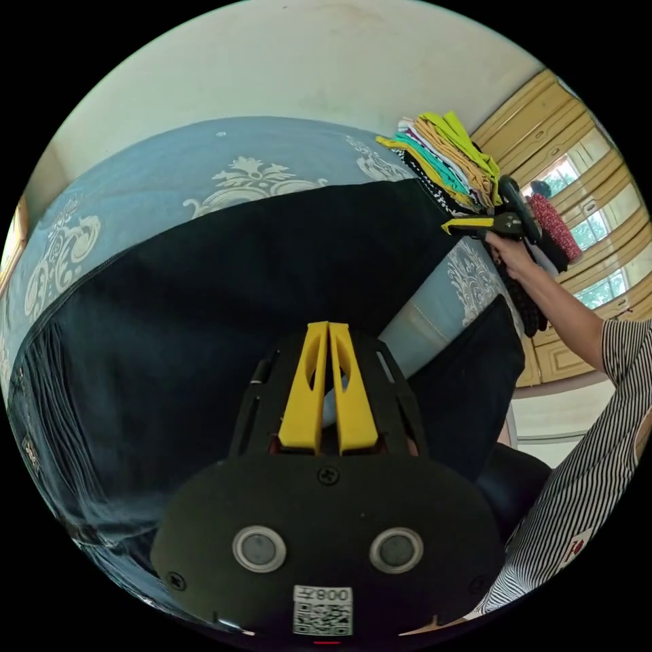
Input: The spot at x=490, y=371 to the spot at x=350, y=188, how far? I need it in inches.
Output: The distance is about 15.7 inches.
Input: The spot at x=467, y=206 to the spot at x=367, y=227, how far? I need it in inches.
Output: The distance is about 17.9 inches.
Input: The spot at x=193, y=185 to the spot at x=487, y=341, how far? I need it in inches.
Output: The distance is about 21.1 inches.
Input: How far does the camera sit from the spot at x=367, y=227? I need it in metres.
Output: Roughly 0.247 metres.
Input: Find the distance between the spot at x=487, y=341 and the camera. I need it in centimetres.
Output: That's 28.1 centimetres.
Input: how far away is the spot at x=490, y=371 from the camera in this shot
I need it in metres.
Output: Approximately 0.261 metres.
